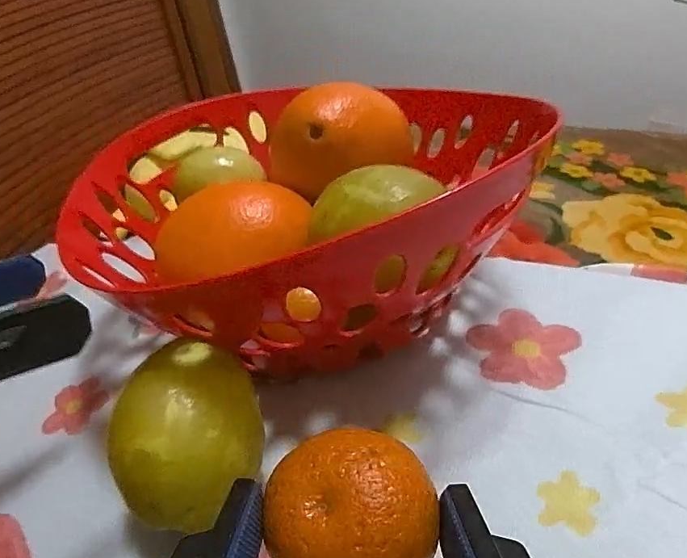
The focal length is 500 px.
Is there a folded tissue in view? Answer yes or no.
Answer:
no
Find a mandarin and give the pixel.
Answer:
(x=351, y=514)
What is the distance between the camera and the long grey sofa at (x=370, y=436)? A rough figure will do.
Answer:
long grey sofa not found
